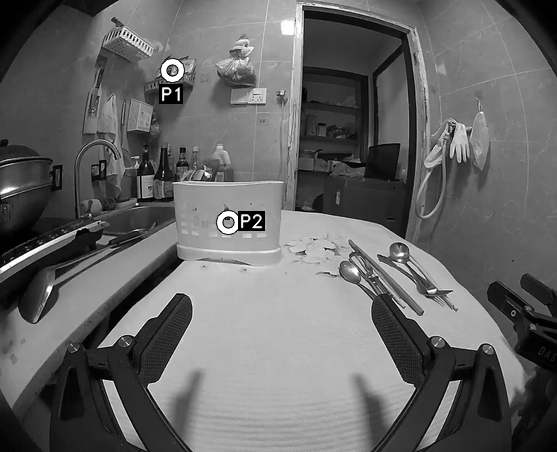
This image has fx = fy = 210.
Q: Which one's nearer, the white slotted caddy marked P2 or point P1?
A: The white slotted caddy marked P2.
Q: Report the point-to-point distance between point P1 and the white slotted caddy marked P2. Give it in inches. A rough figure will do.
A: 40 in.
